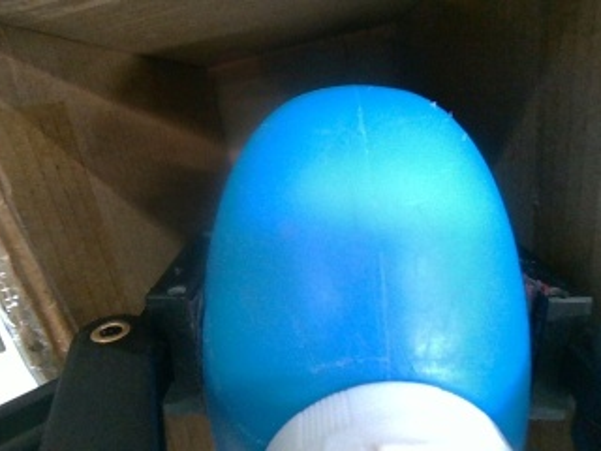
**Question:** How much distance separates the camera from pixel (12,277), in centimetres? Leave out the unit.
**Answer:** 6.4

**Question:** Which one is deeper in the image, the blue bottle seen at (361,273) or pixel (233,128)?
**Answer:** pixel (233,128)

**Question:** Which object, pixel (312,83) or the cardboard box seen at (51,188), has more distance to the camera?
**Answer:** pixel (312,83)

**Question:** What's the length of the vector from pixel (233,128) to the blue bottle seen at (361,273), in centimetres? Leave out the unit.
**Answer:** 16.6

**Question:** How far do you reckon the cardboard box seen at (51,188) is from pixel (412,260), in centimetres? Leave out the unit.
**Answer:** 6.6

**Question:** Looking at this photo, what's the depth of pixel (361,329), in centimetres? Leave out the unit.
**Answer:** 6.1

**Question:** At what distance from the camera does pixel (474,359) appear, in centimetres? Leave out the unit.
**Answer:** 6.2

